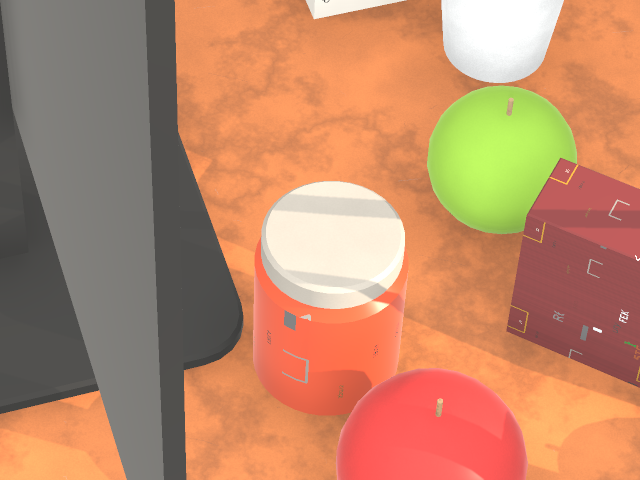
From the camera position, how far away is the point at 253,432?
1.00 m

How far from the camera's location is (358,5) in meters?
1.17

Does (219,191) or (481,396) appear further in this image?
(219,191)

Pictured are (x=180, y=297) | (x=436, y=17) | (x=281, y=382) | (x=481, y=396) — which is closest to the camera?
(x=180, y=297)

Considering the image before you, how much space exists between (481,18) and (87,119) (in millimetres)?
408

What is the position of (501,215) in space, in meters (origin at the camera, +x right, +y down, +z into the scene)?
(0.087, -0.012, 1.041)

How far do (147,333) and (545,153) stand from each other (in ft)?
1.23

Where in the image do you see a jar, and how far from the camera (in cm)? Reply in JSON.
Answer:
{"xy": [328, 296], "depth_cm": 93.3}

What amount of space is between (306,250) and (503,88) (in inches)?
6.55

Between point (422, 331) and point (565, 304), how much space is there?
0.247 feet

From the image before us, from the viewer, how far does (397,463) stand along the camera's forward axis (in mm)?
910

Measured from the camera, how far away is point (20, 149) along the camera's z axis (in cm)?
108.9

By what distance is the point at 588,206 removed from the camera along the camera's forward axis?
3.197 ft

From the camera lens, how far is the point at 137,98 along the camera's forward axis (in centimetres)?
61.4

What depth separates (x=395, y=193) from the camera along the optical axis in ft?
3.58

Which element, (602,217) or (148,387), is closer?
(148,387)

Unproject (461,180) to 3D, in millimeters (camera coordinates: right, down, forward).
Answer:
(68, -28, 1037)

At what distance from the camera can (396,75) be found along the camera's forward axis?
114.3 cm
